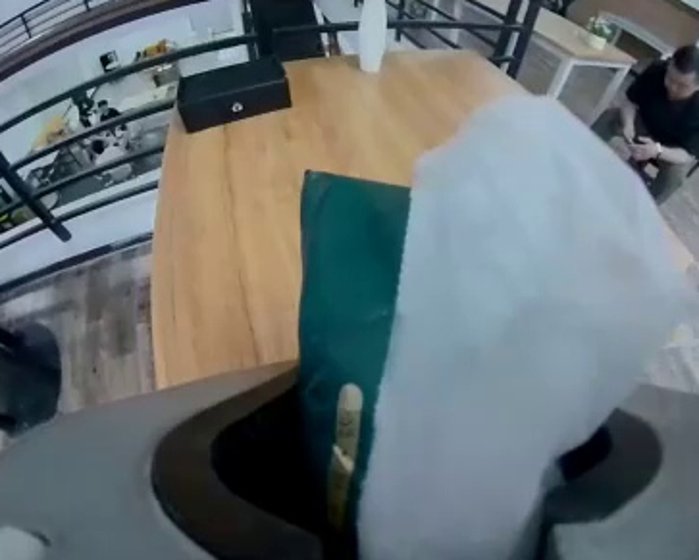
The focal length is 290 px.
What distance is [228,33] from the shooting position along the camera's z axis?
4.219 m

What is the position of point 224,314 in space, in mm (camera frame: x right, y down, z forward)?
(-174, 51, 413)

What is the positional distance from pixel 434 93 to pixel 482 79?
217mm

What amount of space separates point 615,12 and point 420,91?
5.036m

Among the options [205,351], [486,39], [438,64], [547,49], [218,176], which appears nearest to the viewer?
[205,351]

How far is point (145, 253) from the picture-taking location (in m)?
1.493

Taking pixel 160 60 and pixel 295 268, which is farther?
pixel 160 60

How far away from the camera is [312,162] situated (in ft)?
1.745

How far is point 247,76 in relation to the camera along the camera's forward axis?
0.566 m

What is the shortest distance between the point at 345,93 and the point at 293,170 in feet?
0.985

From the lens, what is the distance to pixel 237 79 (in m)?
0.559

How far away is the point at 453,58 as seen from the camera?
29.74 inches

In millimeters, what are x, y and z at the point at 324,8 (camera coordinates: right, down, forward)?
(-680, -4547, 3733)

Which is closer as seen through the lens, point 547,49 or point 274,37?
point 274,37

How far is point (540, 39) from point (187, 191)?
1.822 metres

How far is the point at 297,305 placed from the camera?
416 millimetres

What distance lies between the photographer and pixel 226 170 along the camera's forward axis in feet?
1.745

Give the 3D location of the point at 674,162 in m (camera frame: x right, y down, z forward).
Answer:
(1.561, -0.500, 0.789)

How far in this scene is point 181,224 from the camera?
482mm

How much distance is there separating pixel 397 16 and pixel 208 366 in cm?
305.3

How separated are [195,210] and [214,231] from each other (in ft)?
0.222

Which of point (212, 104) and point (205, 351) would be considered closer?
point (205, 351)

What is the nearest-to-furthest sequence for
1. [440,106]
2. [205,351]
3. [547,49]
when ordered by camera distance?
[205,351]
[440,106]
[547,49]
